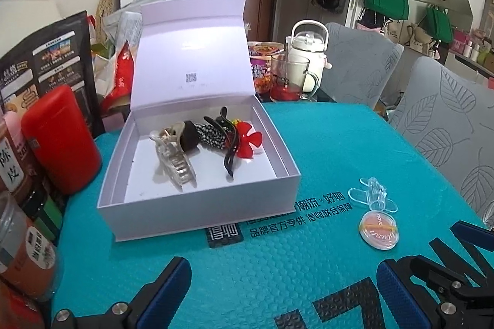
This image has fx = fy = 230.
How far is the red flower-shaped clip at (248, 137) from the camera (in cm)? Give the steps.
Physical size ≈ 5.3 cm
Edges: (248, 123), (249, 158)
Apparent size = sqrt((249 - 248)^2 + (158 - 123)^2) = 35 px
Distance from the camera = focal length * physical size / apparent size = 230 * 5.3 / 35 = 34.8 cm
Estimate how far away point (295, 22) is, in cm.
257.7
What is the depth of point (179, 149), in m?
0.29
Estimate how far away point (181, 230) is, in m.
0.24
